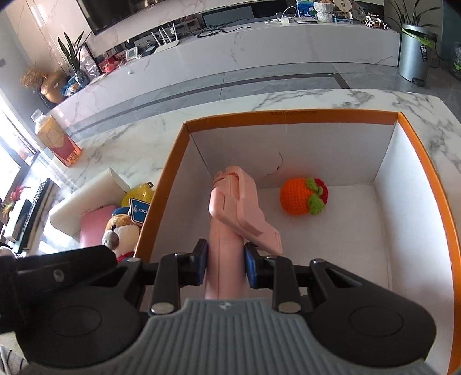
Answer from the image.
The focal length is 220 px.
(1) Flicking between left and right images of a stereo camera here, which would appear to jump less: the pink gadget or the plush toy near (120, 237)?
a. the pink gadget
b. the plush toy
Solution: b
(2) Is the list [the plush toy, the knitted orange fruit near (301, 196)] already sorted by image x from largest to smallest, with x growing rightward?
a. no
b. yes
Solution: a
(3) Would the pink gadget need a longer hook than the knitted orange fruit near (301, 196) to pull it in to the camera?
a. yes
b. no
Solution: b
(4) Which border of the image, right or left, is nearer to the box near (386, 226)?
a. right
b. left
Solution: a
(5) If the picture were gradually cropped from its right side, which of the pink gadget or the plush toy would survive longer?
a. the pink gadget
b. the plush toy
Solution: b
